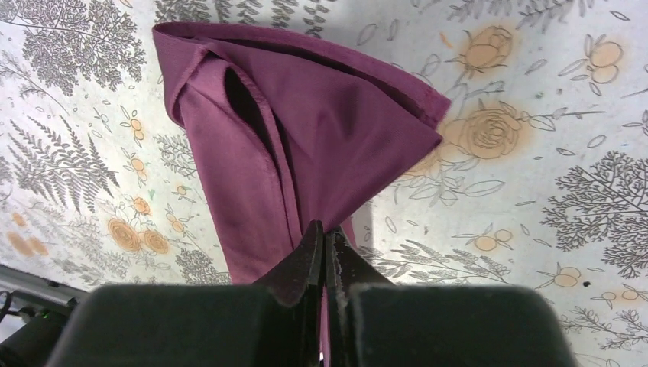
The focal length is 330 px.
Q: So how far away from us is the napkin located at 306,131 in this picture? Roughly is fine.
A: 167 mm or so.
Q: Depth estimate for the spot at pixel 24,66, please. Roughly is fine.
A: Roughly 255 mm from the viewpoint.
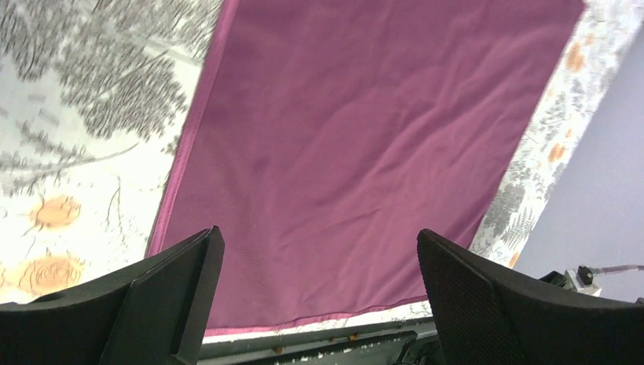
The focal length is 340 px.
Q: So how far away from us is the napkin located at 365,138 in this picture? Roughly is fine.
A: 308 mm or so.
Q: Depth estimate for the spot at pixel 463,240, please. Roughly is fine.
A: Roughly 518 mm from the viewpoint.
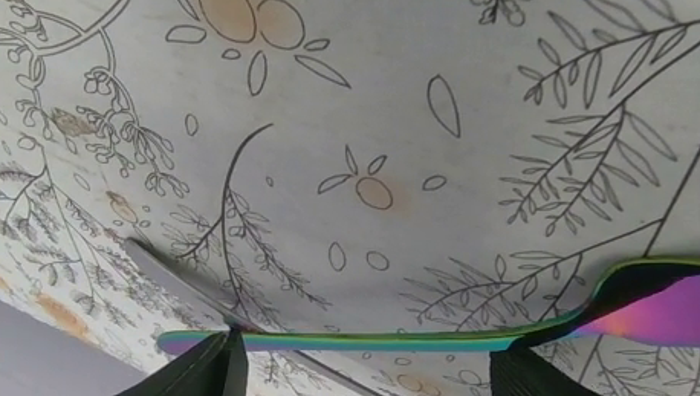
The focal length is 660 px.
Q: So how far away from us is the spot at pixel 158,83 in this picture? Roughly is fine.
A: 134 mm or so.
Q: Depth estimate for the fork located at 680,311, please. Roughly is fine.
A: Roughly 106 mm from the viewpoint.
